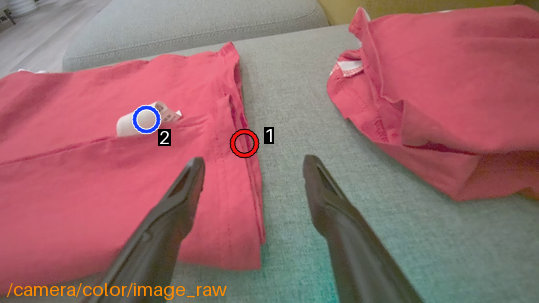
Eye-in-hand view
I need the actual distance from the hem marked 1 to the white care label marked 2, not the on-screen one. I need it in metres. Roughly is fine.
about 0.06 metres
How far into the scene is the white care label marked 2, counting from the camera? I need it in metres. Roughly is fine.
about 0.15 metres
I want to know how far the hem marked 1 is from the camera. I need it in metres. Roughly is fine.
about 0.15 metres
